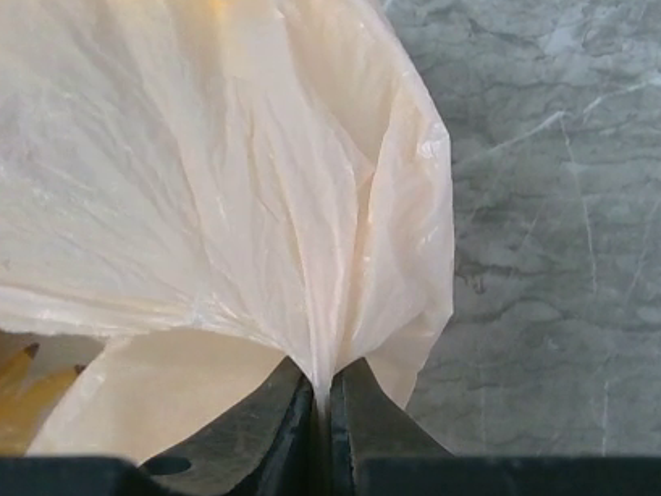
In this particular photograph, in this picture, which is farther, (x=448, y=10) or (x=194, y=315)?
(x=448, y=10)

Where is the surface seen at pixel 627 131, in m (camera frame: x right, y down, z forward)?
(0.110, -0.043, 0.232)

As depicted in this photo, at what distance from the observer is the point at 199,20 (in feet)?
0.664

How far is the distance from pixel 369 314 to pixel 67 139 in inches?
4.85

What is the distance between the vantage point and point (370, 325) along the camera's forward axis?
140 mm

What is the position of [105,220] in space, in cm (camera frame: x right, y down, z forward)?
(-6.9, -0.8, 19.8)

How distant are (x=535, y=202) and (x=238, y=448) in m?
0.183

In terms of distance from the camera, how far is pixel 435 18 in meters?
0.257

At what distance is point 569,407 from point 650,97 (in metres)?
0.118

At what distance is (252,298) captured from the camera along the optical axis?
16.5 centimetres

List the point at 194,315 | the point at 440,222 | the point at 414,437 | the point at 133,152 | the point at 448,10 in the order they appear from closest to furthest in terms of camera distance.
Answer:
the point at 414,437 → the point at 440,222 → the point at 194,315 → the point at 133,152 → the point at 448,10

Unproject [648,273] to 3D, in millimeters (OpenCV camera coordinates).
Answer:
(114, 9, 223)

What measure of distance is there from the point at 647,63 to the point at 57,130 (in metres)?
0.210

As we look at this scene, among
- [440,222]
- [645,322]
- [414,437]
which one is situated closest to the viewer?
[414,437]

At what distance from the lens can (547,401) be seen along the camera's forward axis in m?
0.224

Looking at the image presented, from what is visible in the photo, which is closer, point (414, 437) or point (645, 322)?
point (414, 437)

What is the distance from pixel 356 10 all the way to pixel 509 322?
0.399ft

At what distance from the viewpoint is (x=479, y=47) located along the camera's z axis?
0.251 m

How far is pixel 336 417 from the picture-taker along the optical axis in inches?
3.72

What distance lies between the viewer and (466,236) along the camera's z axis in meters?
0.240

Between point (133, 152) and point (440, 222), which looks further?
point (133, 152)

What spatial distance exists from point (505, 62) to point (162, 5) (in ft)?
0.421

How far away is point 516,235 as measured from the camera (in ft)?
0.774
